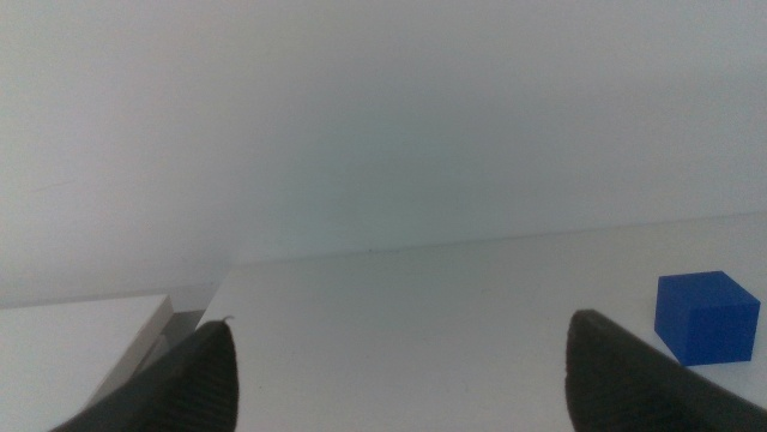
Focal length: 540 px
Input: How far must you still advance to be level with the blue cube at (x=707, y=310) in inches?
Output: 9.2 in
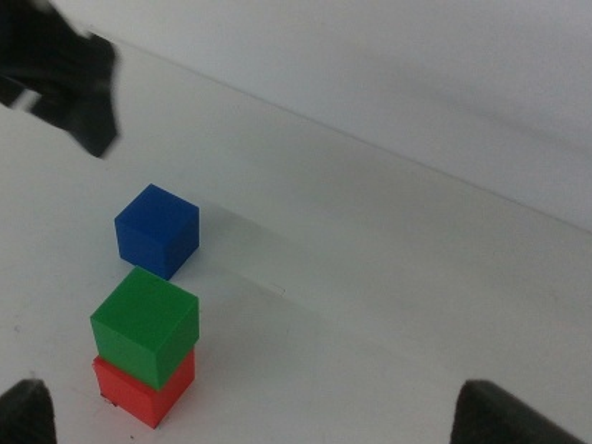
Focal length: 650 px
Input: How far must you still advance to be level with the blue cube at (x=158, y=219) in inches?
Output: 16.1 in
